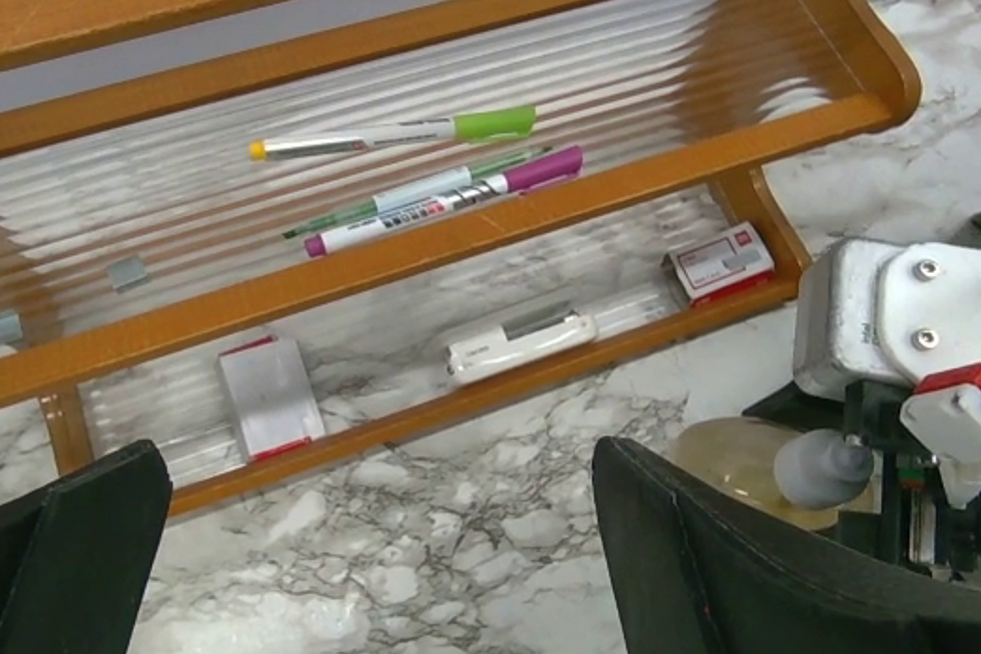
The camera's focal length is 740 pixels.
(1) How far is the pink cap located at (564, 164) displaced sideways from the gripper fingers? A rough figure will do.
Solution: 0.08m to the right.
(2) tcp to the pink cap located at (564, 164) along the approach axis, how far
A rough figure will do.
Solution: 0.22m.
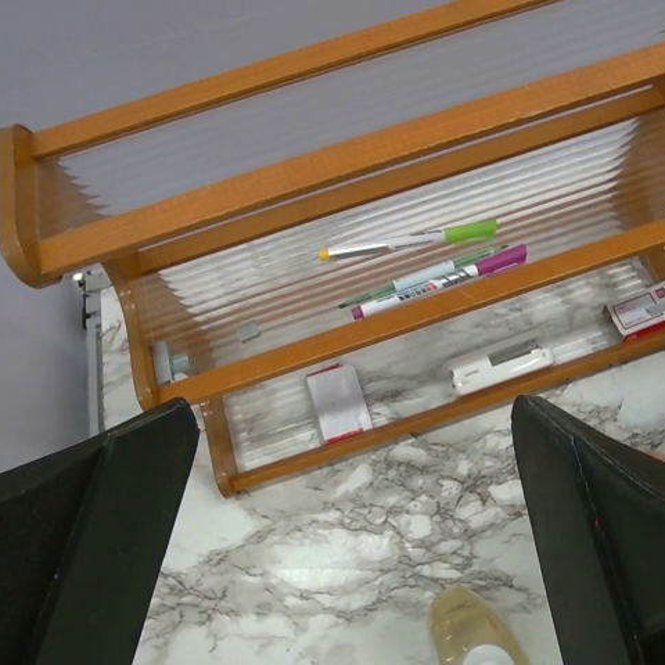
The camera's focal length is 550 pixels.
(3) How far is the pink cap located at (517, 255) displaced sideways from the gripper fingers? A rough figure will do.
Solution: 0.11m to the right.
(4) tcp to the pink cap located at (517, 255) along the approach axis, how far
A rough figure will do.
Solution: 0.23m.
